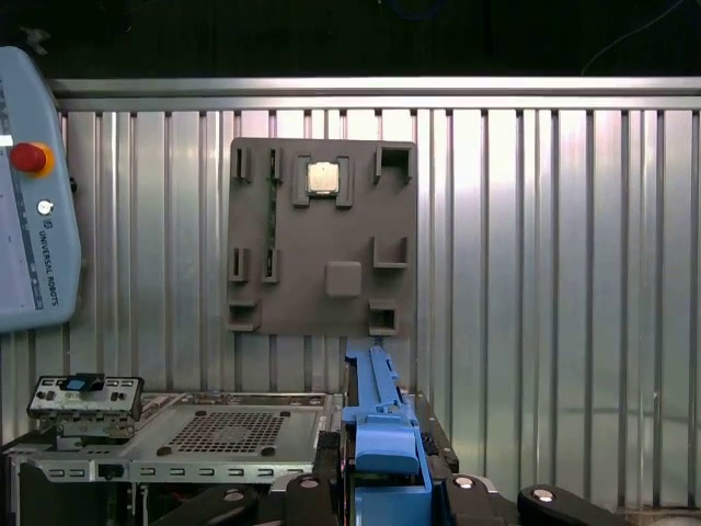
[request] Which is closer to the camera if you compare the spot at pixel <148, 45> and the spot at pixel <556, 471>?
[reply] The spot at pixel <556, 471>
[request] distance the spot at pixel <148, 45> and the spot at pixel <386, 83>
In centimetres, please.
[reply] ~114.3cm
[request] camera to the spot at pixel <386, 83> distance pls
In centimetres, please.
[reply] ~48.4cm
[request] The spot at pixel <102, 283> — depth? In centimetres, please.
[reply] ~48.9cm
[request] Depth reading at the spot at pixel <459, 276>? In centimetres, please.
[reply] ~48.7cm
